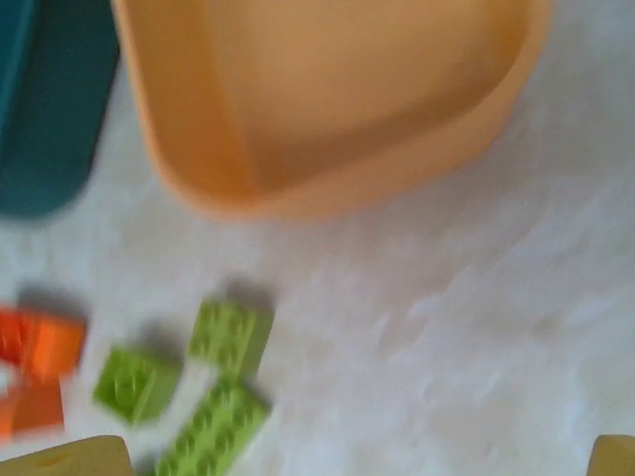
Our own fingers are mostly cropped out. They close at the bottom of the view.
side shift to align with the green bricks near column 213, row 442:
70 mm left.
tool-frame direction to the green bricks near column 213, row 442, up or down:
Down.
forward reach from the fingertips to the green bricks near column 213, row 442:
104 mm.
